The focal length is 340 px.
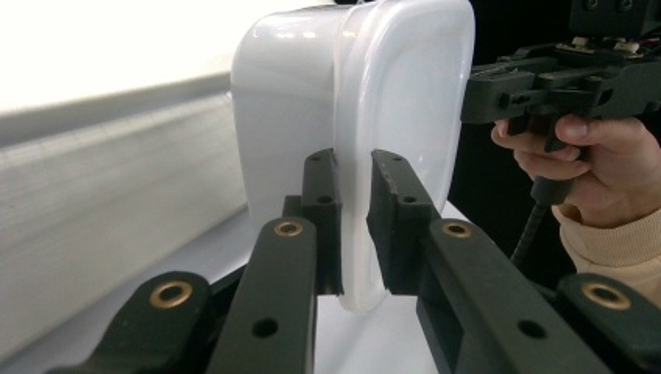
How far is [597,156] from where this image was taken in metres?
0.219

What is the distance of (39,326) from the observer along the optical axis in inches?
8.56

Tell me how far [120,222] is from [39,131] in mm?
114

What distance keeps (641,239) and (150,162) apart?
1.395 ft

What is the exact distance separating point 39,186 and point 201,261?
0.141m

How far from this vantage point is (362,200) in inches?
5.04

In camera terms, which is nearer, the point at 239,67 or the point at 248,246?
the point at 239,67

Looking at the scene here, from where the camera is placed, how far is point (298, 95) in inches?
5.39

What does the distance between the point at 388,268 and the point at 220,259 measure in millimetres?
268

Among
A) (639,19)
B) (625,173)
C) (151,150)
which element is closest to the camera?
(639,19)

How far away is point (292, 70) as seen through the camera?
136mm

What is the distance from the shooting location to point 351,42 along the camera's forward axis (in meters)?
0.112

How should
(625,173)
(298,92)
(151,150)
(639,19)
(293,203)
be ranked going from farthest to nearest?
(151,150)
(625,173)
(639,19)
(298,92)
(293,203)

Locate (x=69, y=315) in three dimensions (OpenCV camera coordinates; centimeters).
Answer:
(-17.7, 8.8, 22.9)

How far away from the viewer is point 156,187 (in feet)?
1.050

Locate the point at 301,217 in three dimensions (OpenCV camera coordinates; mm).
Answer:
(-7, 8, 85)

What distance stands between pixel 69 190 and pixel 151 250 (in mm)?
84

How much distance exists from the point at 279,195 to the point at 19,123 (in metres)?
0.278

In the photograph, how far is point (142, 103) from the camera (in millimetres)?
378

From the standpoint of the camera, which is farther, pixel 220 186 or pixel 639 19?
pixel 220 186

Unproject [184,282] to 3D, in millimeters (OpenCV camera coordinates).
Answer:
(-27, 18, 62)

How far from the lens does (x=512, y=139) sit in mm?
233

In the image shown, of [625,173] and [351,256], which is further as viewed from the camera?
[625,173]
